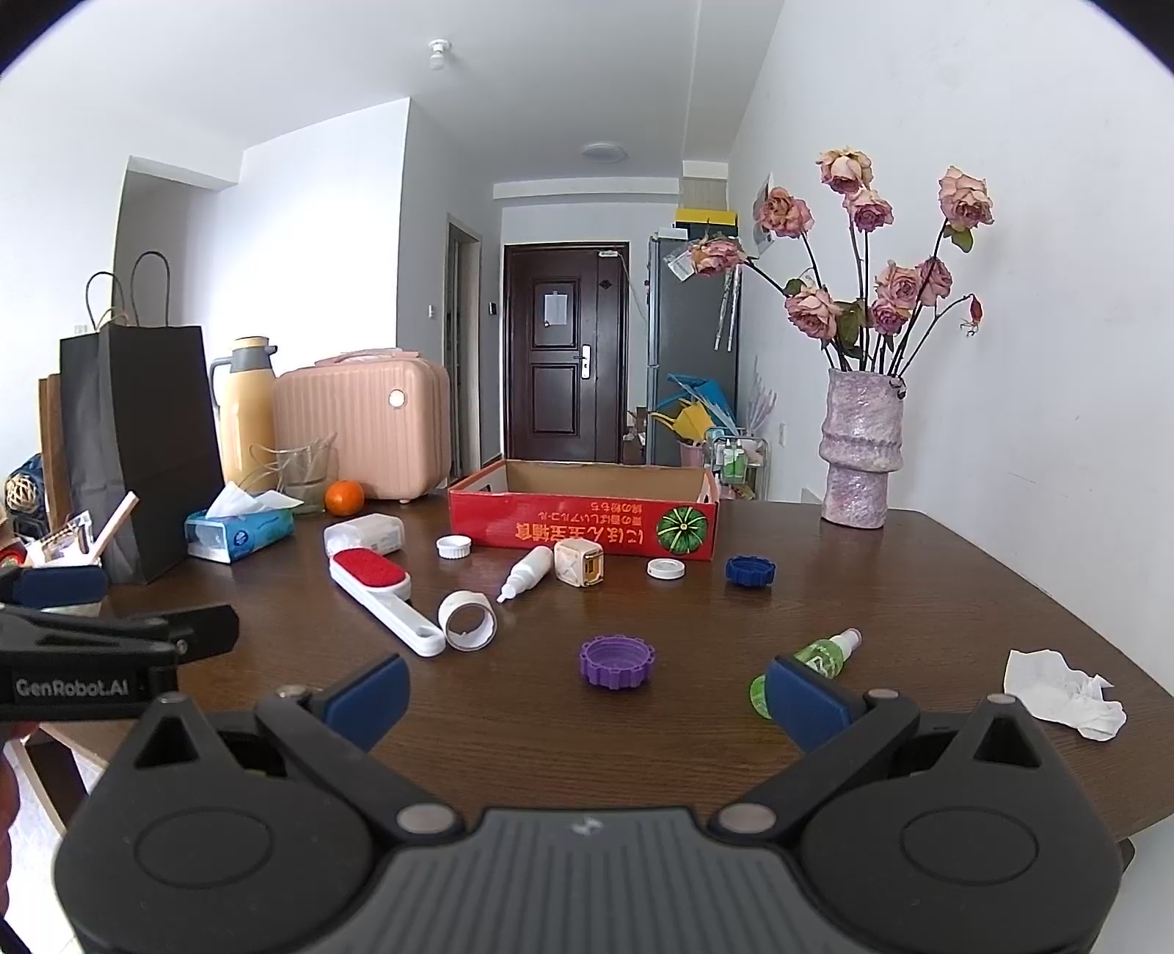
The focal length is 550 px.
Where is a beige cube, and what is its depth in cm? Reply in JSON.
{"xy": [580, 563], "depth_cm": 54.6}
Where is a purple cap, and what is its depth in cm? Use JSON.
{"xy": [617, 660], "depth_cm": 39.5}
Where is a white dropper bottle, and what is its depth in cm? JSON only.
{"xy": [527, 574], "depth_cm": 53.5}
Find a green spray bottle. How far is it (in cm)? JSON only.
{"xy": [825, 653], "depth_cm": 36.8}
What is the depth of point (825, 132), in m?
1.23
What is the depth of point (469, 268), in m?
4.10
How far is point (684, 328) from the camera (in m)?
3.16
